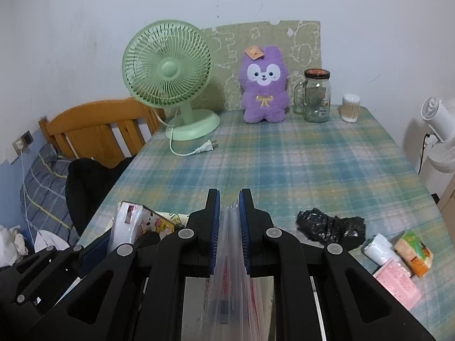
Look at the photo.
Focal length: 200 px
Which way the green fan moves to reach the black plastic bag at <324, 229>, left or right in the image: right.
Since the purple plush won't move, the green fan must go to the right in the image to meet it.
The way the green fan must go, vertically in the frame, to land at the black plastic bag at <324, 229> is down.
the depth move for the purple plush to reach the black plastic bag at <324, 229>, relative to the camera, is closer
